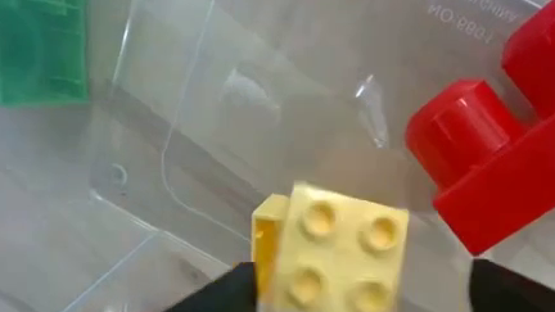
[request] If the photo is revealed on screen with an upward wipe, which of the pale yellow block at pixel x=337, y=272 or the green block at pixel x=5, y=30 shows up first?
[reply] The pale yellow block
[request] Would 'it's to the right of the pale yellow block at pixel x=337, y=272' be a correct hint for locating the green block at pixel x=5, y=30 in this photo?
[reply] No
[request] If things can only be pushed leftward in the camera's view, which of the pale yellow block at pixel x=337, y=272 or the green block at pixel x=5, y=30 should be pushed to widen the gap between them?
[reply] The green block
